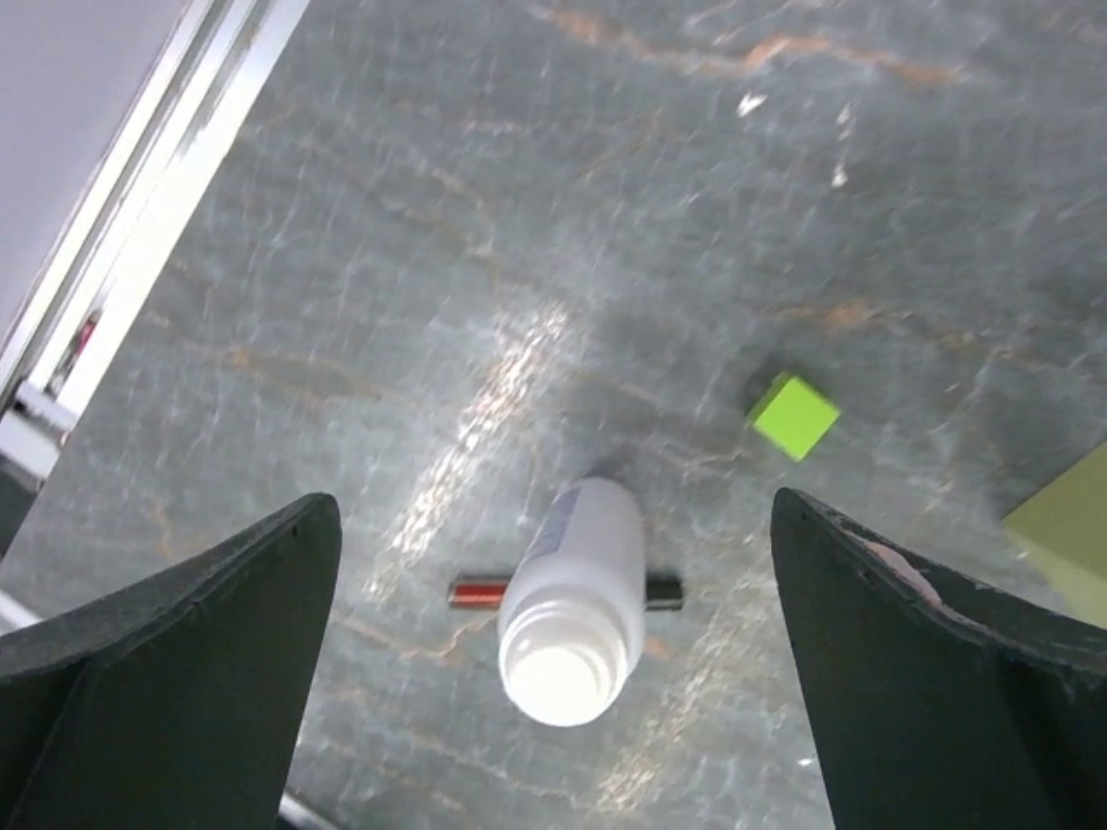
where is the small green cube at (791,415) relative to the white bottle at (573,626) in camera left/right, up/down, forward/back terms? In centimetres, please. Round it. Right: 9cm / up: 5cm / forward: 11cm
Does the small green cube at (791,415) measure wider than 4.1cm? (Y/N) N
